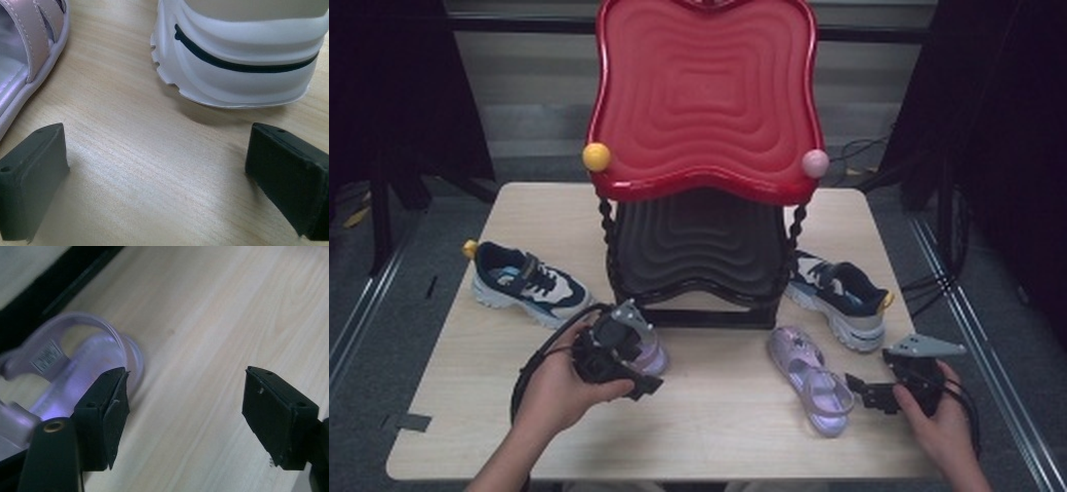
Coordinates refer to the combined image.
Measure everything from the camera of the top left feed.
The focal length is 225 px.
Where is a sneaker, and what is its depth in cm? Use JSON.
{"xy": [239, 55], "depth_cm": 8.8}
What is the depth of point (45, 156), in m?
0.071
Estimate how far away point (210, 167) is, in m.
0.103
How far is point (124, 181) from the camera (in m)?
0.100
